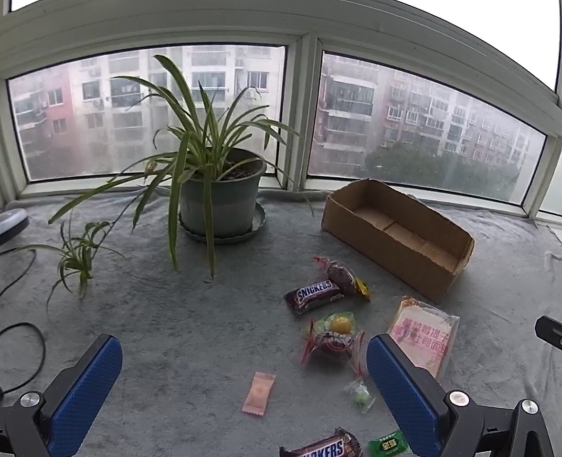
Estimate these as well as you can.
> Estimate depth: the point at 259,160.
It's 46.5 cm away.
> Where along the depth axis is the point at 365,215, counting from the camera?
About 58.5 cm from the camera.
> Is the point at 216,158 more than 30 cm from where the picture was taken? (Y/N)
Y.
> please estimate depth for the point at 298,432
The camera is 23.6 cm from the point at 298,432.
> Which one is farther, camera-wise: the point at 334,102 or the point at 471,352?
The point at 334,102, it's more distant.
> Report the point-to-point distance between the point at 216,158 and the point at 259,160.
~8.0 cm
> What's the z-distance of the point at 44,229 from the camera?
Close to 43.5 cm.
